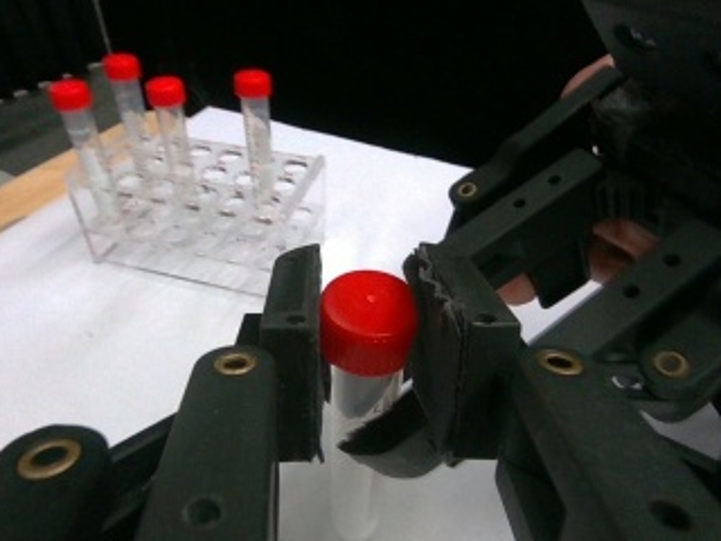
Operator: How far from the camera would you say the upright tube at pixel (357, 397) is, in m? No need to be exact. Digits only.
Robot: 0.09
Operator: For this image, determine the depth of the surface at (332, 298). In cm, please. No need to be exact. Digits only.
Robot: 9
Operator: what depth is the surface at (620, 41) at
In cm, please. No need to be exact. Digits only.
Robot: 12
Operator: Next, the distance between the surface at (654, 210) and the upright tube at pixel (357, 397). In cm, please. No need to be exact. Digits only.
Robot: 9
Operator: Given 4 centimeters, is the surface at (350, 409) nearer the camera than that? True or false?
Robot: false
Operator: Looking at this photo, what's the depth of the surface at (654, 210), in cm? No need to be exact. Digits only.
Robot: 12
